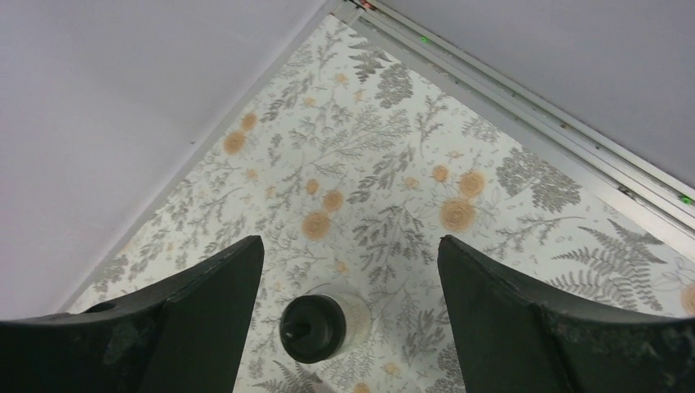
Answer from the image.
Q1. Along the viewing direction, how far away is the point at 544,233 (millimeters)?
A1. 381 mm.

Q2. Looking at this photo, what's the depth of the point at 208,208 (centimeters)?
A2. 54.6 cm.

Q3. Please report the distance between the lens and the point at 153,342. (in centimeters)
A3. 6.9 cm.

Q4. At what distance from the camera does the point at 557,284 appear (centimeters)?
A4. 36.6 cm.

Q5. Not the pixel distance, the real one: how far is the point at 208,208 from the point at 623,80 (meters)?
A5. 0.539 m.

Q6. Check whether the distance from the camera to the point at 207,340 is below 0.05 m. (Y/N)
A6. N.

